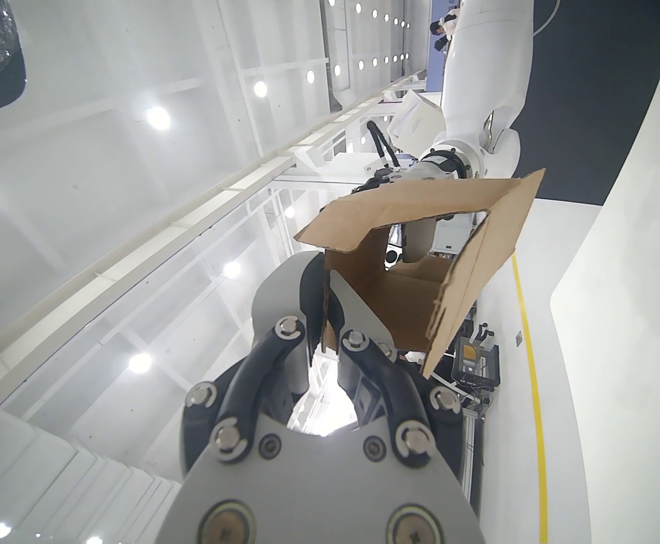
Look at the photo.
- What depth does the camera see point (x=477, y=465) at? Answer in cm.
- 232.2 cm.
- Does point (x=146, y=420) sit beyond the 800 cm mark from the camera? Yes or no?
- No.
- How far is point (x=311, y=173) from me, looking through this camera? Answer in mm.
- 7228 mm.
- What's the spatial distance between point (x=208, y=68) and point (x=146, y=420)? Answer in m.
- 7.328 m.
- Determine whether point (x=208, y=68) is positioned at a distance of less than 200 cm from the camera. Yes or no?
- No.
